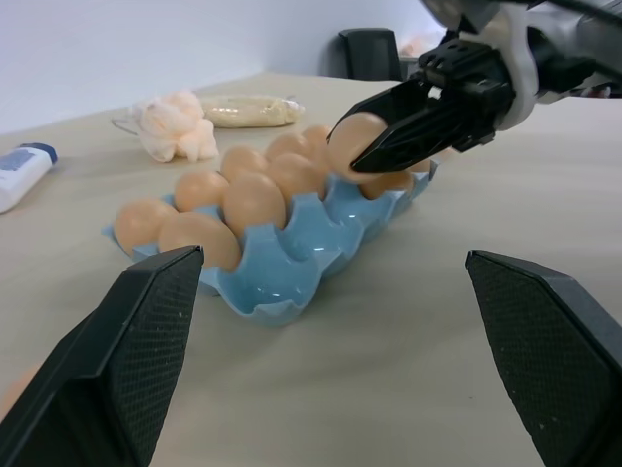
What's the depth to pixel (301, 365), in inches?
7.2 inches.
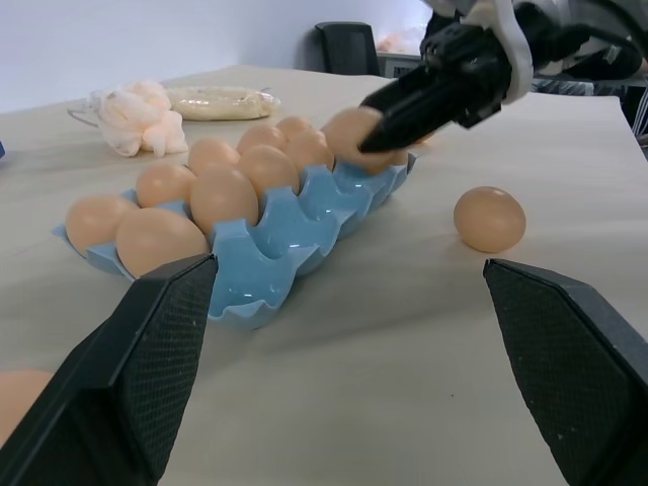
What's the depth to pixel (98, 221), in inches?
8.2 inches.
